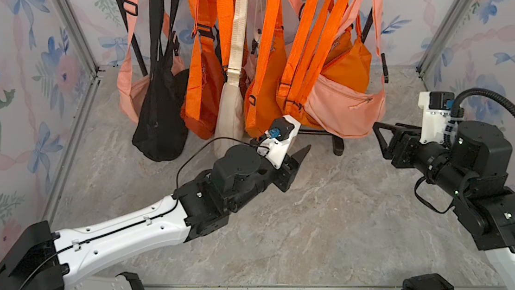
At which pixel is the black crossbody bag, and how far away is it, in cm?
(160, 124), 84.3 cm
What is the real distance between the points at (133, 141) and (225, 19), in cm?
39.6
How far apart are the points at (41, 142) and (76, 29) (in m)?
0.380
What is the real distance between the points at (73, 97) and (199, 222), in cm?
81.9
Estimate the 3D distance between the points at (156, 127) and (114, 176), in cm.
24.8
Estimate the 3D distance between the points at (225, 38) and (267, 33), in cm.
11.7
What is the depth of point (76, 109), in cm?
118.3
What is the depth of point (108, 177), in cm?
97.4
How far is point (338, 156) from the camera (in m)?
1.018
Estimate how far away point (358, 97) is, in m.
0.974
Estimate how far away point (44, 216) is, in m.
0.949
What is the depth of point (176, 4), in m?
0.796
